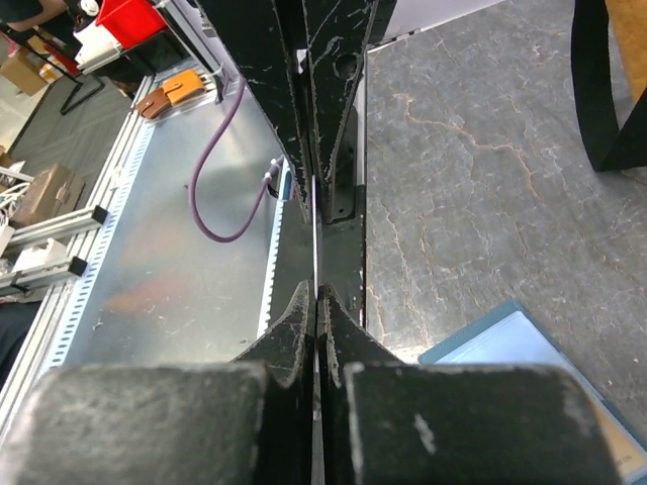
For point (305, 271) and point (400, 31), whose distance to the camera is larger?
point (400, 31)
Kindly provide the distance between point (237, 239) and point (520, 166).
36.4 cm
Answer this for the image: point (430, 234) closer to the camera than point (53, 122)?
yes
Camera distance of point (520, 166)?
42.3 cm
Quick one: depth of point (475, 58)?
53.4 cm
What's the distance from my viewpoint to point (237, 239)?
55.2 cm
